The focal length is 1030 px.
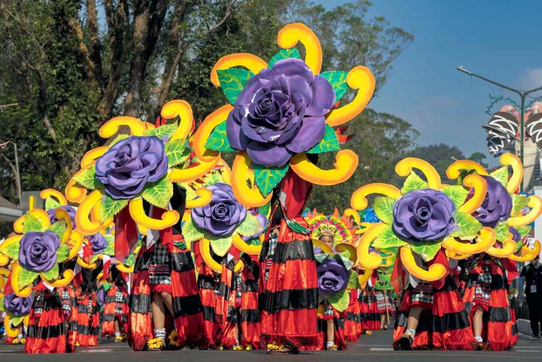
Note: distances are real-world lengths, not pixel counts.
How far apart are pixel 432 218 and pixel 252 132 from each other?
11.0 ft

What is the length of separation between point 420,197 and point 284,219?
9.83 feet

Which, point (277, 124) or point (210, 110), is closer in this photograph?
point (277, 124)

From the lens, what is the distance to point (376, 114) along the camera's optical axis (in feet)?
258

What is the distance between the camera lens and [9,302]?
1709 centimetres

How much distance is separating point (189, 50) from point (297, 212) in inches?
886

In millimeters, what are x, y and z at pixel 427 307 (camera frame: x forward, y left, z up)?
(11828, -1798, -1446)

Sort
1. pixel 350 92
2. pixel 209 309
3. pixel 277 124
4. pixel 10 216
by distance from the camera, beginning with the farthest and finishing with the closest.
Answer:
pixel 350 92 > pixel 10 216 > pixel 209 309 > pixel 277 124

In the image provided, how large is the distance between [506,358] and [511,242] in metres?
4.42

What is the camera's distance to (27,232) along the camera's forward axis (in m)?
13.6

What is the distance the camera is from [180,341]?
10156 millimetres

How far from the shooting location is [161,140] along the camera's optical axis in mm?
10016

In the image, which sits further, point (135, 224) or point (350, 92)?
point (350, 92)

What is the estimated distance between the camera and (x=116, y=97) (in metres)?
28.9

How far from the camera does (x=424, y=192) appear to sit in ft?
37.5

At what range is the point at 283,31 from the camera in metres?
9.05

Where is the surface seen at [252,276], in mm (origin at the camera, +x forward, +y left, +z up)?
(13562, 240, -1255)

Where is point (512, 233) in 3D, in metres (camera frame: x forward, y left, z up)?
(13.92, -3.26, -0.71)

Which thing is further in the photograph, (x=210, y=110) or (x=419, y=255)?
(x=210, y=110)

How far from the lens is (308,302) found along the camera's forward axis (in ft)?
27.9

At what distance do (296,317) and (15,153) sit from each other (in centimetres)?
3193

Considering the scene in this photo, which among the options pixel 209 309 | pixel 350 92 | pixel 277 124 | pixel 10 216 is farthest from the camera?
pixel 350 92

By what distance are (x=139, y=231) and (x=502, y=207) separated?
4703mm
